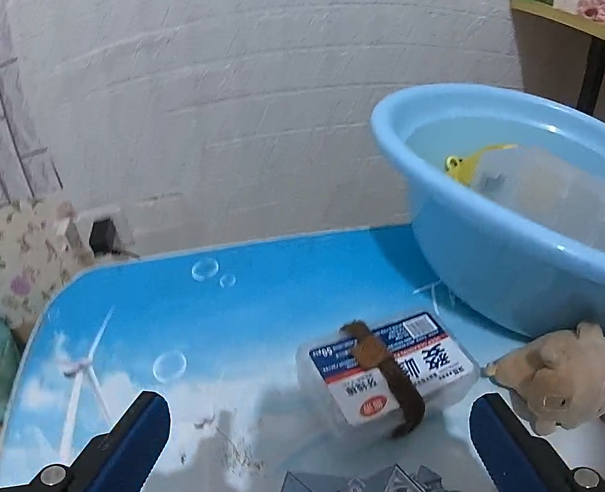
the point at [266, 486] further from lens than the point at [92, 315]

no

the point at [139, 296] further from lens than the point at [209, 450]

yes

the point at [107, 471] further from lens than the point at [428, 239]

no

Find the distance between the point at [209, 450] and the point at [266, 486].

about 34 mm

